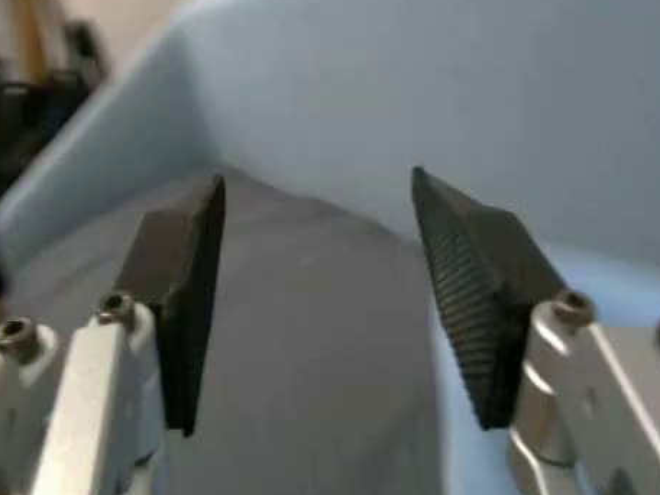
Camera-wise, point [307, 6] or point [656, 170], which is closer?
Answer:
point [656, 170]
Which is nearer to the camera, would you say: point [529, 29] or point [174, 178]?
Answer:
point [529, 29]
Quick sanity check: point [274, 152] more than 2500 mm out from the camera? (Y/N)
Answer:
N
